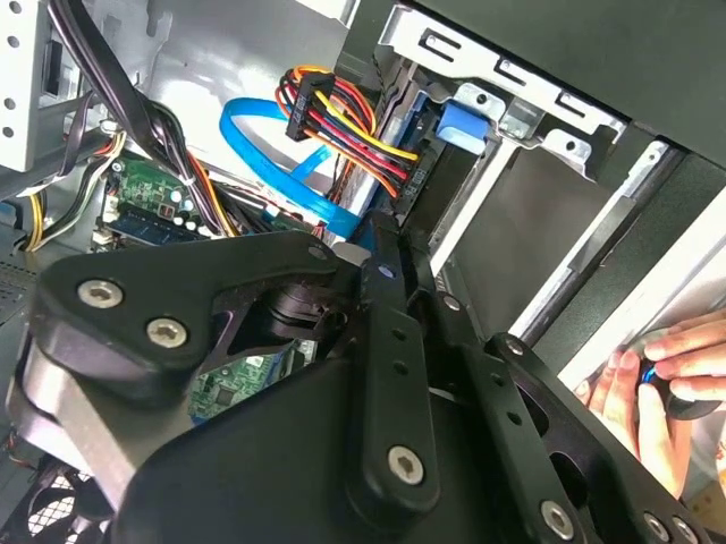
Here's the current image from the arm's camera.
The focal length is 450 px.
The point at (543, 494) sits 6.8 cm from the camera.
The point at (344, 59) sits 13.2 cm from the camera.
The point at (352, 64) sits 13.2 cm from the camera.
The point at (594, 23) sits 12.4 cm from the camera.
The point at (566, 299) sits 16.9 cm from the camera.
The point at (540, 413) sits 10.6 cm from the camera.
